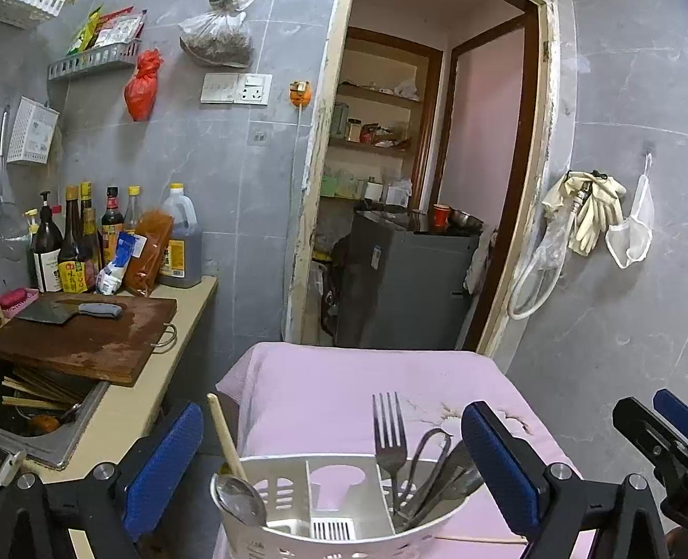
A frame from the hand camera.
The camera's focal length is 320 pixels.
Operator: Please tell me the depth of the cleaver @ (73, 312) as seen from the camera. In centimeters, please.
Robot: About 45.2 cm
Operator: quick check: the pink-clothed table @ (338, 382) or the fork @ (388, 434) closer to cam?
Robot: The fork
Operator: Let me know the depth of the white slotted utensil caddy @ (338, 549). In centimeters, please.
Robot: About 15.2 cm
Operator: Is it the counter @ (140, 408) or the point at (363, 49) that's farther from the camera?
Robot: The point at (363, 49)
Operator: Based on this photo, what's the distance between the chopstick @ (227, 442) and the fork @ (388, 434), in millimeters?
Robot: About 121 mm
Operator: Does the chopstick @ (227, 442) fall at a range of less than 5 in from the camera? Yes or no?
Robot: No
